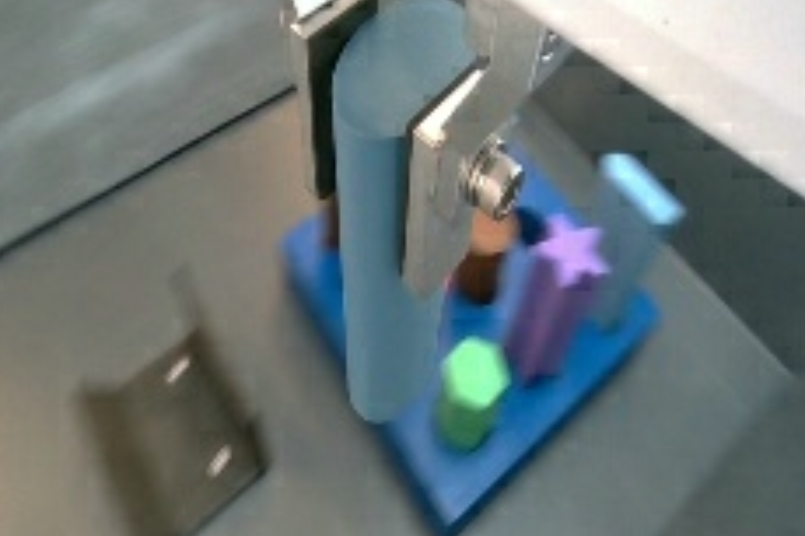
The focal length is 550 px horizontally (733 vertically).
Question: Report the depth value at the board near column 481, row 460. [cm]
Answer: 39.2 centimetres

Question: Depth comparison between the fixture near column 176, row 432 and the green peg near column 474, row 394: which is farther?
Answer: the fixture

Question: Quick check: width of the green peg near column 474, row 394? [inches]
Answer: 1.5 inches

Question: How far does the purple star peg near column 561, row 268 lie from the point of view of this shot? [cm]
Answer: 33.7 centimetres

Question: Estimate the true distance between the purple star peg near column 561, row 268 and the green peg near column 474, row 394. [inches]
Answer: 3.2 inches

